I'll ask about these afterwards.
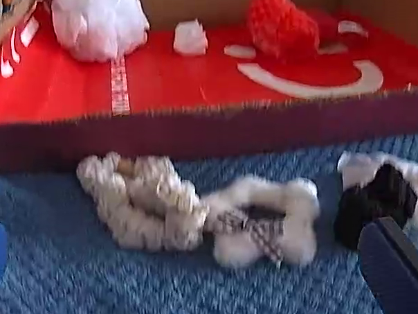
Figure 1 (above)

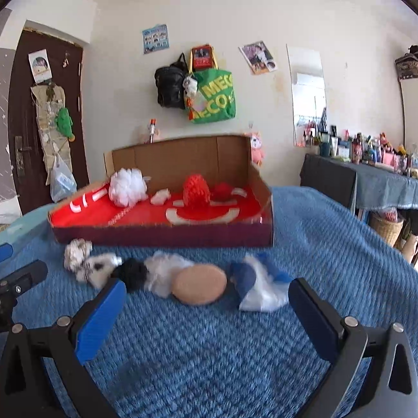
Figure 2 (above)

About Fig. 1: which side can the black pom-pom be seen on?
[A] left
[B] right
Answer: [B]
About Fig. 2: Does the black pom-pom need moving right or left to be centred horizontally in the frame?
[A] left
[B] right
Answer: [B]
